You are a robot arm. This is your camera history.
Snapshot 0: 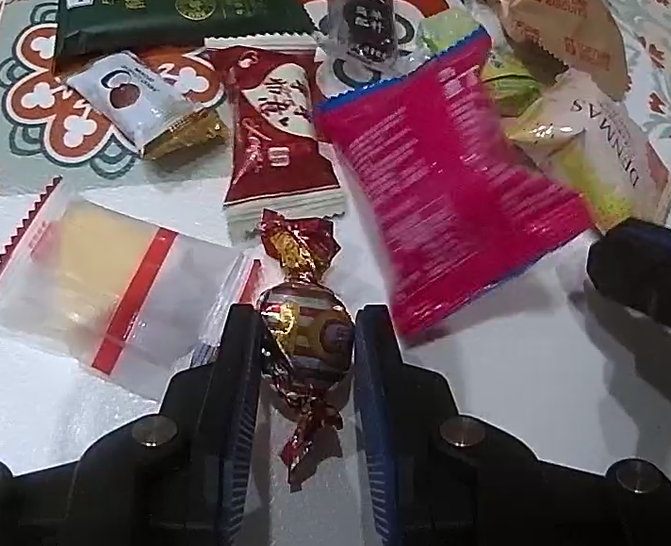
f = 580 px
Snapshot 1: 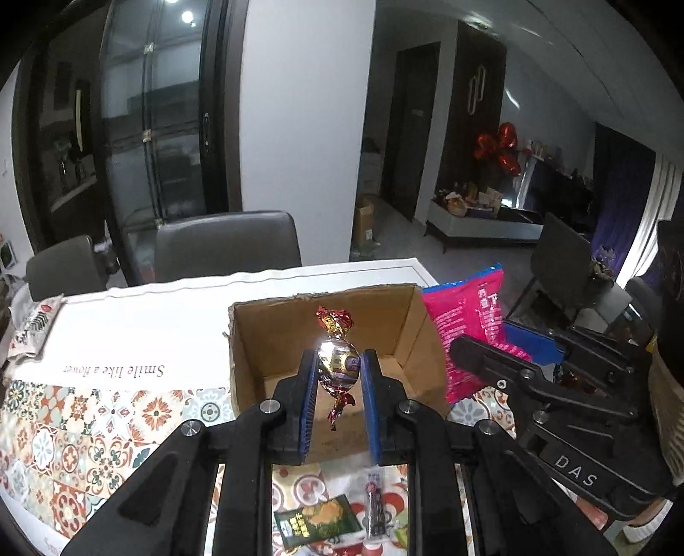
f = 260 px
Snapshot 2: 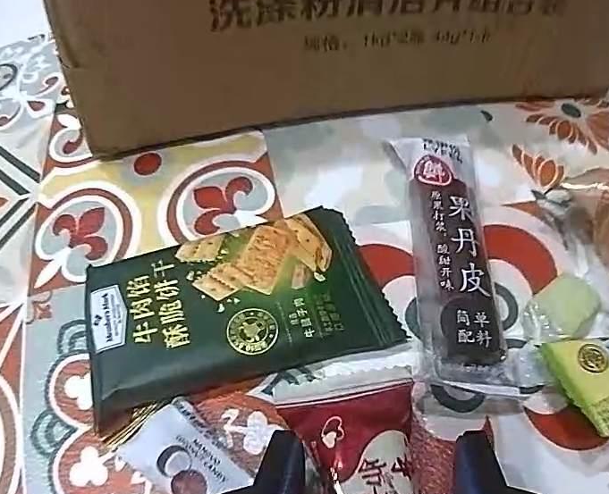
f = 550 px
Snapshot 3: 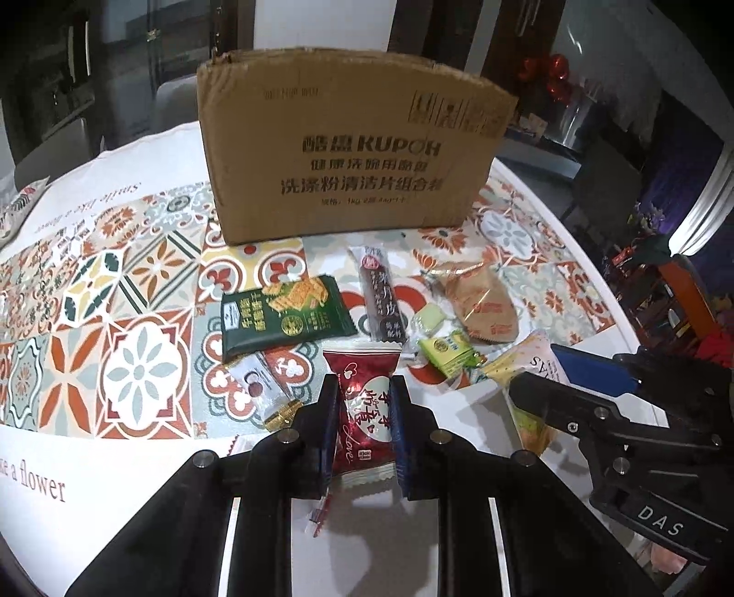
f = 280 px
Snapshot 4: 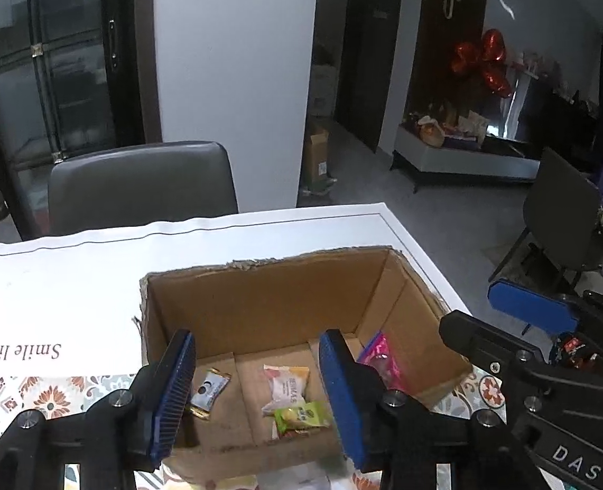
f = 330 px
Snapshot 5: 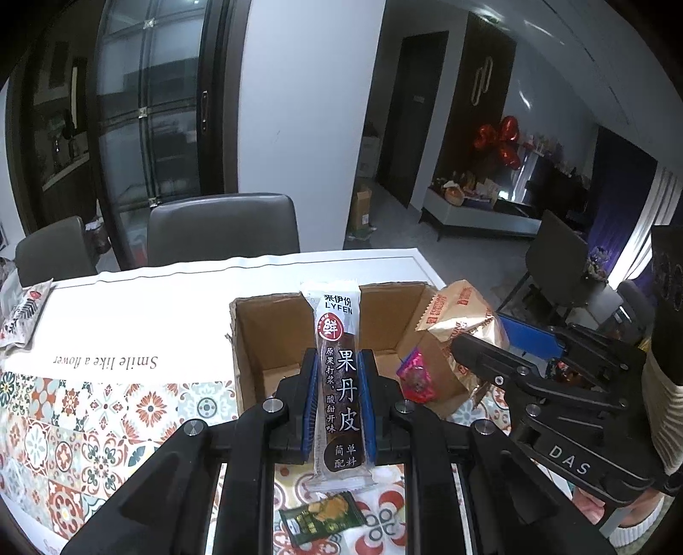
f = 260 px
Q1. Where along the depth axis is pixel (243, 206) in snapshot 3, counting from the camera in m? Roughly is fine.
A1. Roughly 0.19 m

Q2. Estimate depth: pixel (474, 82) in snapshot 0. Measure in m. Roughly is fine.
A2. Roughly 0.14 m

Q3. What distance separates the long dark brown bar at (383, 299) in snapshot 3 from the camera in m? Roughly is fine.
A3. Roughly 0.19 m

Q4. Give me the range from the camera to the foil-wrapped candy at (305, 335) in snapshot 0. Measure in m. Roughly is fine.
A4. Roughly 0.12 m

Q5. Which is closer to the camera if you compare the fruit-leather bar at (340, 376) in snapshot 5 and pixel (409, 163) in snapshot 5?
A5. The fruit-leather bar at (340, 376) in snapshot 5

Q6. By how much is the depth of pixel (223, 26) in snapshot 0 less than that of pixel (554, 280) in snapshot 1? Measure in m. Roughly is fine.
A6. 0.92 m

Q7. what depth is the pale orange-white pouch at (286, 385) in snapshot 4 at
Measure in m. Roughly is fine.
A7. Roughly 0.31 m

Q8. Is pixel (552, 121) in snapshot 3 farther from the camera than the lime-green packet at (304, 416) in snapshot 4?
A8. Yes

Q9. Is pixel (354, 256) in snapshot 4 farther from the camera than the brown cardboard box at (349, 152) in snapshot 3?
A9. Yes

